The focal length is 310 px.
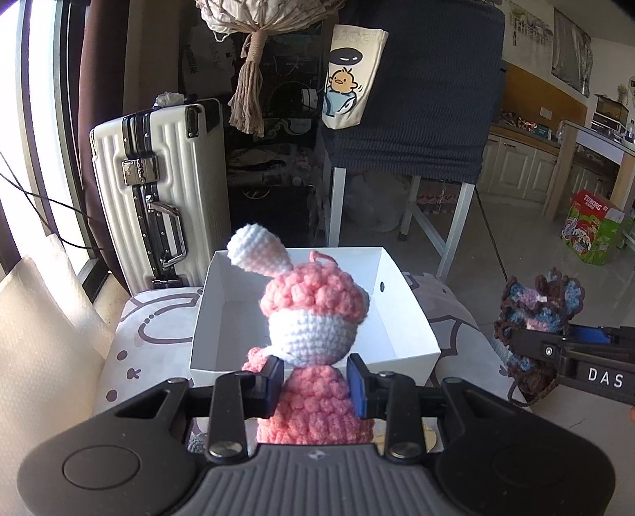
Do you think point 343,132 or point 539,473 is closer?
point 539,473

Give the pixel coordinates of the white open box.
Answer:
(218,302)

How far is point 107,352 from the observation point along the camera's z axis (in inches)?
18.74

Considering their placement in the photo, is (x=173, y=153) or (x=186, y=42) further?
(x=186, y=42)

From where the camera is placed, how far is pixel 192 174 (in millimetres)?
506

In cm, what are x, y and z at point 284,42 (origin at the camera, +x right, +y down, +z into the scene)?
(-14.6, -100.5, 115.0)

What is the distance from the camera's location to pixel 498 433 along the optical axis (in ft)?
0.180

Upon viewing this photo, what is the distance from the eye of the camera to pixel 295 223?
3.173ft

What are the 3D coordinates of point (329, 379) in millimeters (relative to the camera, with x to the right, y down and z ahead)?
(5, 52, 123)

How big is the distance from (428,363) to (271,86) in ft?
4.462

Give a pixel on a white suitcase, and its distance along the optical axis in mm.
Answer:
(157, 187), 503 mm

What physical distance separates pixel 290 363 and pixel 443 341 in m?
0.473

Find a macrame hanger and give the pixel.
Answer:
(251, 52)

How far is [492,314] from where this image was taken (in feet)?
2.746

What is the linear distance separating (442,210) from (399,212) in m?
0.412

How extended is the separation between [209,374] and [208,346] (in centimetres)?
11.3

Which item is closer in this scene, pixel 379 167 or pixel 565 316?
pixel 565 316

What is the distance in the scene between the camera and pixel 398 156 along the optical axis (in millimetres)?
636

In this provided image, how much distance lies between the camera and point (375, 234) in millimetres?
1198

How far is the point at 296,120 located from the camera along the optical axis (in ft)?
4.048
